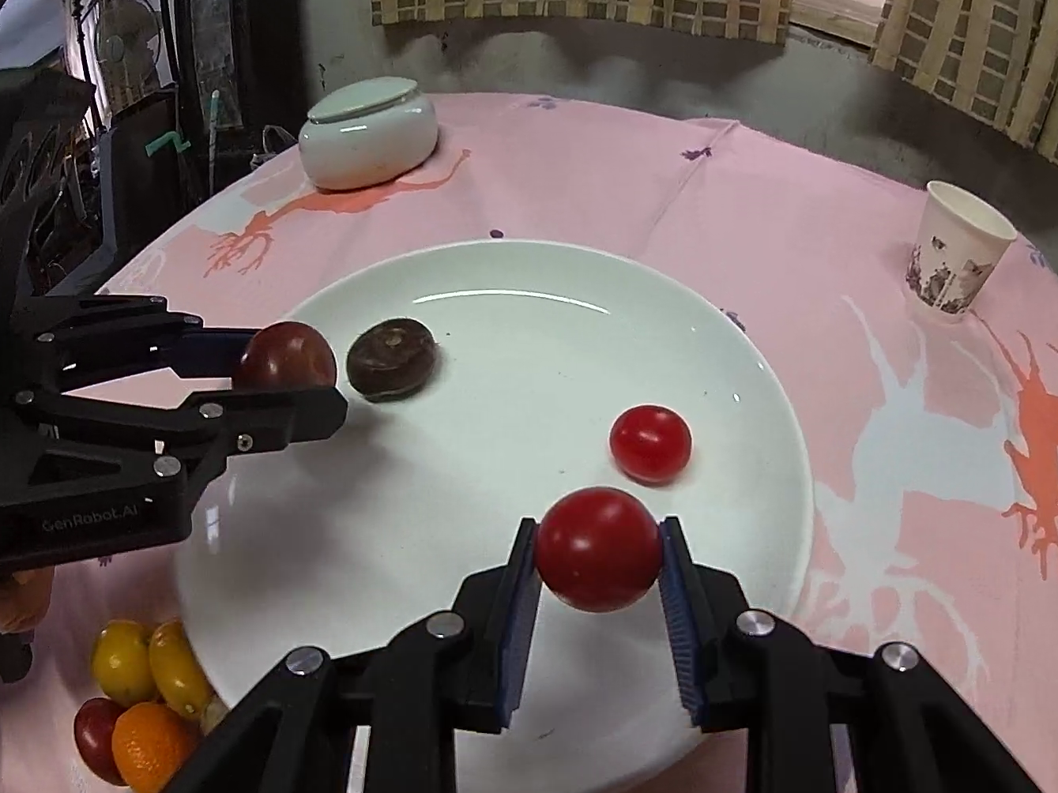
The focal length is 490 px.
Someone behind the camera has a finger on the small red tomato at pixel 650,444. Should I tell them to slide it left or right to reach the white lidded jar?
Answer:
left
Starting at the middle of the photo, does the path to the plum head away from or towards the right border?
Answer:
away from
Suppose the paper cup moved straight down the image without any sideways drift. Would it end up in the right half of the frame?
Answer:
yes
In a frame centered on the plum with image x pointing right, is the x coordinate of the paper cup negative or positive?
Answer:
positive
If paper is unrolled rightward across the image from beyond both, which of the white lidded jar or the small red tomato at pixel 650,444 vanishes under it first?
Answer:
the white lidded jar
